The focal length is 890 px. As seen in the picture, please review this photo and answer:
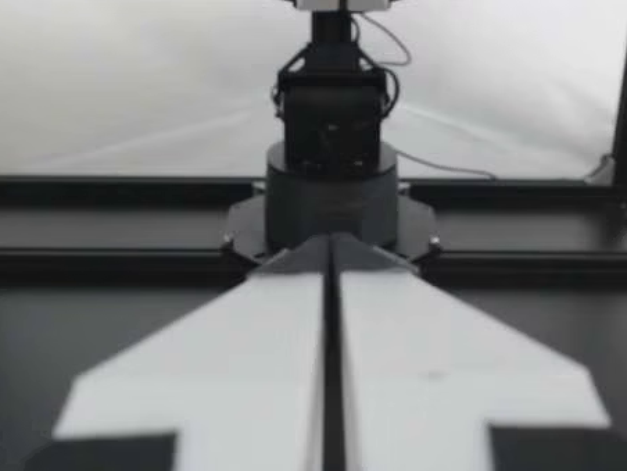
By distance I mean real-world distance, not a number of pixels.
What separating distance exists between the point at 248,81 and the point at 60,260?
0.282 m

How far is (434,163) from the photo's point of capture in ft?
3.176

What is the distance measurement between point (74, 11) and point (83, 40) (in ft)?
0.101

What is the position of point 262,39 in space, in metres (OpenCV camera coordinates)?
(-0.052, -0.202, 0.913)

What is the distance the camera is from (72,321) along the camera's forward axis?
0.725m

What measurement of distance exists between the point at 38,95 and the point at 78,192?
0.368 ft

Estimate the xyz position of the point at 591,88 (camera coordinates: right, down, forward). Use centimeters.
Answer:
(29.2, -15.5, 91.7)

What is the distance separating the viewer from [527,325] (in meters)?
0.710

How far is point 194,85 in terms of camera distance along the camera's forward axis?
93.8 cm

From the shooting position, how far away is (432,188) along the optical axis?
0.910 metres

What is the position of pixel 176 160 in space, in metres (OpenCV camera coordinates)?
(-0.150, -0.083, 0.979)

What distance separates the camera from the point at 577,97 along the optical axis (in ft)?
3.028

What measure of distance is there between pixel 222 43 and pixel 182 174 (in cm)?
14.7

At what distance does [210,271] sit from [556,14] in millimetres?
434

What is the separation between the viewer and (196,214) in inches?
35.61

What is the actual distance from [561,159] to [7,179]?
1.944ft

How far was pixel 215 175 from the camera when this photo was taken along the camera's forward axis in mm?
955

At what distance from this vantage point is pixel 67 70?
93.0 centimetres
